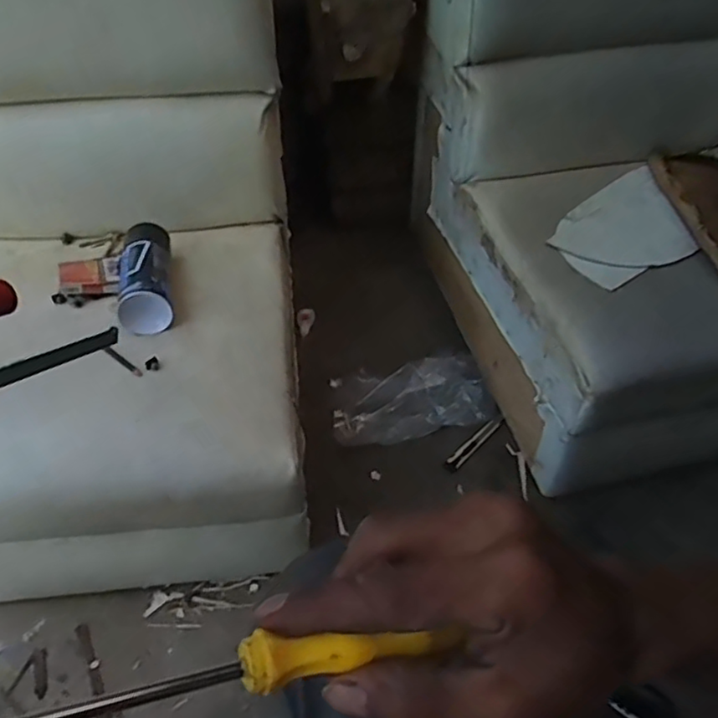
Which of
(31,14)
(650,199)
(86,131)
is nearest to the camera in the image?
(31,14)

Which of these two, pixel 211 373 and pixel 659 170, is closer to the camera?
pixel 211 373

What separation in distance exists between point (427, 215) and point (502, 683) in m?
1.098

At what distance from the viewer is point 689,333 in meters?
0.946

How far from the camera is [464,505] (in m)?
0.242

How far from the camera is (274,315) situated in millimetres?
825

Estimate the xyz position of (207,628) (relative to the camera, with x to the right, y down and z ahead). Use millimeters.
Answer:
(-204, 362, 844)

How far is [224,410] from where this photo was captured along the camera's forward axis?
2.389 feet

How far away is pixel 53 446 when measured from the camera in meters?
0.718

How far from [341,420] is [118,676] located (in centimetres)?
48.4

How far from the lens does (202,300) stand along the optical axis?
840mm

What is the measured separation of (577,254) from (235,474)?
1.878 feet

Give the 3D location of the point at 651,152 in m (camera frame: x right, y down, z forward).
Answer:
(0.491, -0.346, 1.055)

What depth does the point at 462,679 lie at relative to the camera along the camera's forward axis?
8.48 inches

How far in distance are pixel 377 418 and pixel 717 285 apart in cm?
54.7

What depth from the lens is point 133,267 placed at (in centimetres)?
80.2

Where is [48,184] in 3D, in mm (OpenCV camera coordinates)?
(-442, -248, 902)

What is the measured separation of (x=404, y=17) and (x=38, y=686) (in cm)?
106.1

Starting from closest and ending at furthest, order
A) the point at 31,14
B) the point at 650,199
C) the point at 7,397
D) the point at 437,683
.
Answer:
1. the point at 437,683
2. the point at 7,397
3. the point at 31,14
4. the point at 650,199

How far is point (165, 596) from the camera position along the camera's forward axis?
0.866 metres

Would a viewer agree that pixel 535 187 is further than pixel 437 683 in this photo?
Yes

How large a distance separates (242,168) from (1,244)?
1.187 feet

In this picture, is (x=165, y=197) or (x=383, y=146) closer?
(x=165, y=197)
